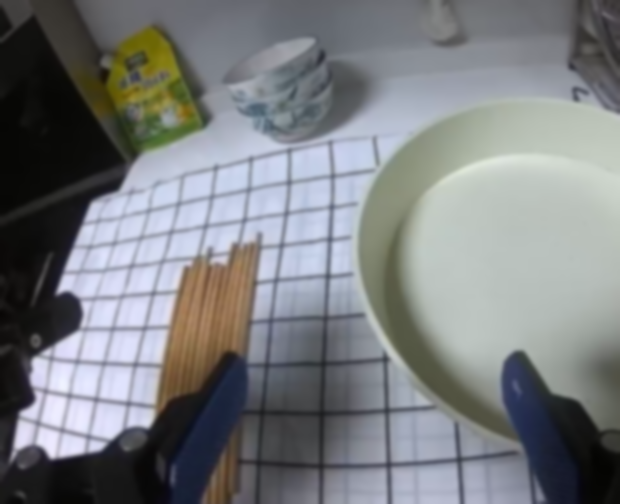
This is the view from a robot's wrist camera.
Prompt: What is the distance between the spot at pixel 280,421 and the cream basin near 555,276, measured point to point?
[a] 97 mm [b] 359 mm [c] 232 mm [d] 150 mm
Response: c

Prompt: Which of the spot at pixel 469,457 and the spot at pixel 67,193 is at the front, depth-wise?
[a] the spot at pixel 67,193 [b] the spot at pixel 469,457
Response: b

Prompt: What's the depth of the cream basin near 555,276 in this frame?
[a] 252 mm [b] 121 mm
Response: a

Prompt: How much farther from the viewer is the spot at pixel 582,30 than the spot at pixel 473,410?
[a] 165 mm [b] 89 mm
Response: a

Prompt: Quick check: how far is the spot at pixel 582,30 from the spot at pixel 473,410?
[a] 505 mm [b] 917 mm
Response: a

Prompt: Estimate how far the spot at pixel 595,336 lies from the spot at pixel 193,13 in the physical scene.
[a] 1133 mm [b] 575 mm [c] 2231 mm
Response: b

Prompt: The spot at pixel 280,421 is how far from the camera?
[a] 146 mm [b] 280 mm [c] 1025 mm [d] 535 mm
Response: b

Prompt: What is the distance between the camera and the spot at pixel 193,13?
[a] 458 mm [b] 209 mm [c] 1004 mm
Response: a

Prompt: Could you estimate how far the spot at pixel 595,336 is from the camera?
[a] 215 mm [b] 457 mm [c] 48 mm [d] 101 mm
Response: a

